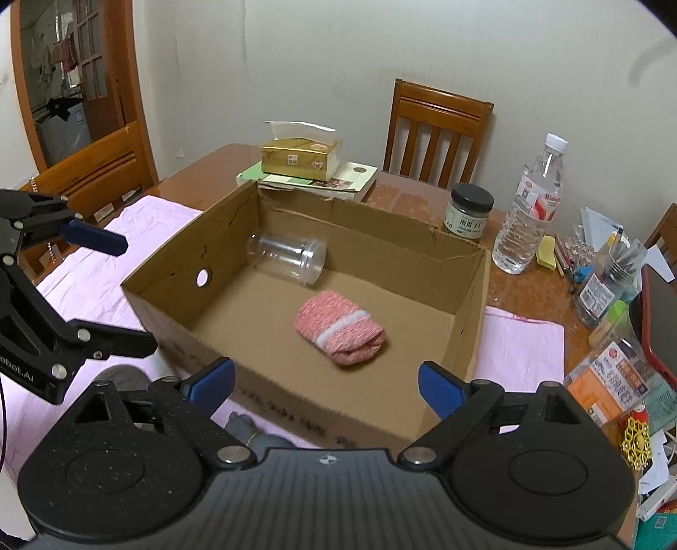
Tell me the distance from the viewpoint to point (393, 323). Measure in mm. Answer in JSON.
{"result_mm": 358}
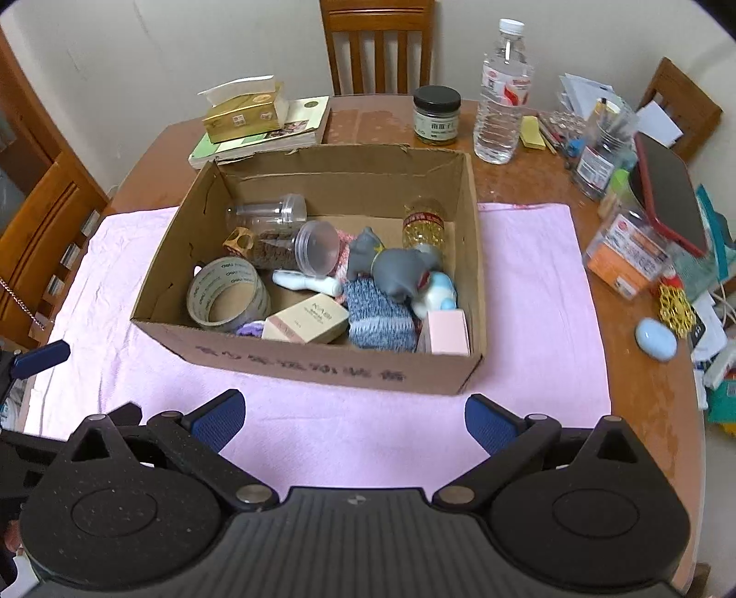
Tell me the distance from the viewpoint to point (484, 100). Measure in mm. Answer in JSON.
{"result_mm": 373}
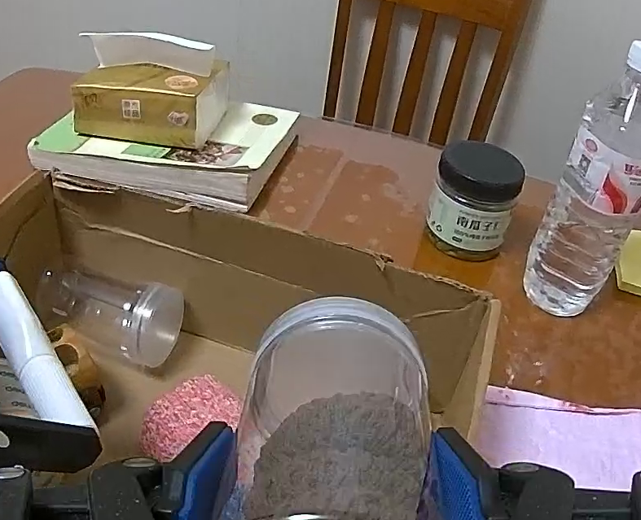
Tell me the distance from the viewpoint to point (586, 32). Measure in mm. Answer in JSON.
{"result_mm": 1079}
